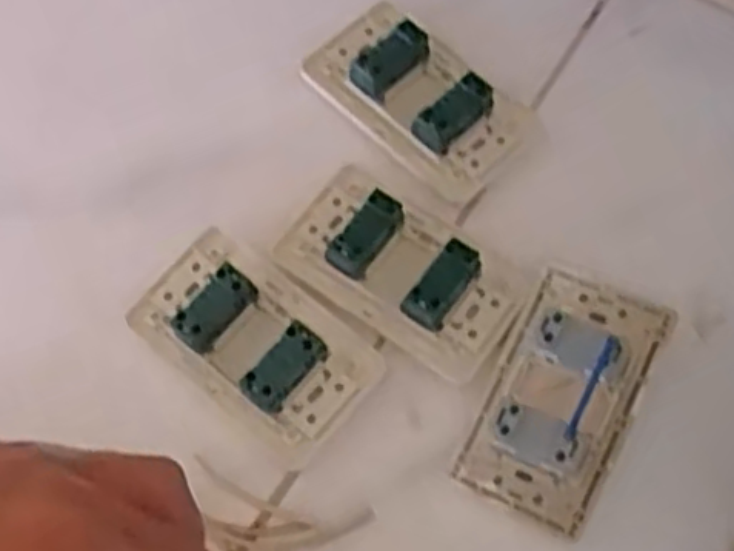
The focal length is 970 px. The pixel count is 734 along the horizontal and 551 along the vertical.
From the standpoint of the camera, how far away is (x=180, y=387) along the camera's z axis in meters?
0.513

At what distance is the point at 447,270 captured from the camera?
46.2 centimetres

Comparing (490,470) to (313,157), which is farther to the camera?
(313,157)

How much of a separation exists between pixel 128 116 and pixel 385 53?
0.471ft

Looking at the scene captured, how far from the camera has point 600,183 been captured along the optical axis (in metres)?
0.492

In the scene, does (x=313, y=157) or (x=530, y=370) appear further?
(x=313, y=157)

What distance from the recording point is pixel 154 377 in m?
0.516

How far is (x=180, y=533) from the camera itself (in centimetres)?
26.1

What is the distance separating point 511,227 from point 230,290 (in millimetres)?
145

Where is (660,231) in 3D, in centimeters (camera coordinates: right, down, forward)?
(14.9, -2.2, 48.3)

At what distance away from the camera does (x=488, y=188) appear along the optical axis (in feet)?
1.616

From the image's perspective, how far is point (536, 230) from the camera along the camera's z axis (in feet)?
1.610

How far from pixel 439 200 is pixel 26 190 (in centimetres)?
22.2

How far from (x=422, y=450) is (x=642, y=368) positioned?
4.35 inches

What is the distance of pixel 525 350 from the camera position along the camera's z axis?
1.498 ft

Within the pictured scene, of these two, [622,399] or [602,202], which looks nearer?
[622,399]

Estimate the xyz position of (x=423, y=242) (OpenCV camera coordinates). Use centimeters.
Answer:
(2.9, -1.7, 49.2)

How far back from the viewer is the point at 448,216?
1.617 feet

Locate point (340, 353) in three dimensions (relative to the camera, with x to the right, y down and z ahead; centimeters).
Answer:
(-1.3, 3.8, 47.2)

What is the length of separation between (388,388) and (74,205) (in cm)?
19.8

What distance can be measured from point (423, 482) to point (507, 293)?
0.100m
